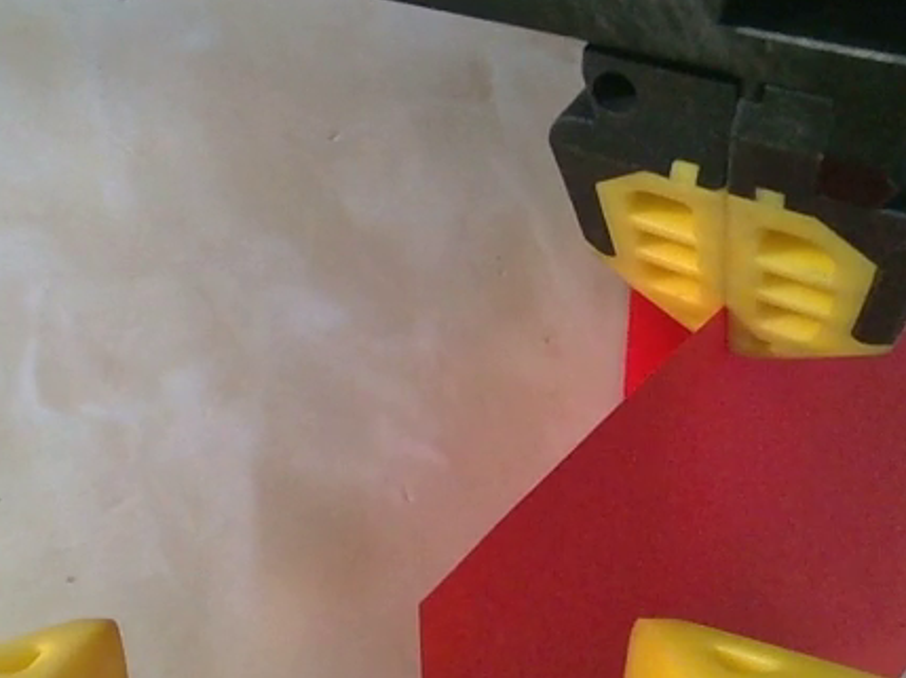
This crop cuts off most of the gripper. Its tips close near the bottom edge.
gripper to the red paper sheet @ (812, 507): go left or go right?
right
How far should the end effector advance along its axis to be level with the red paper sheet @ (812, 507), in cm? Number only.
6.7
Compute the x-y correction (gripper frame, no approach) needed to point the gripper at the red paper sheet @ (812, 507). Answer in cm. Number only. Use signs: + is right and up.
[8.8, -2.9]
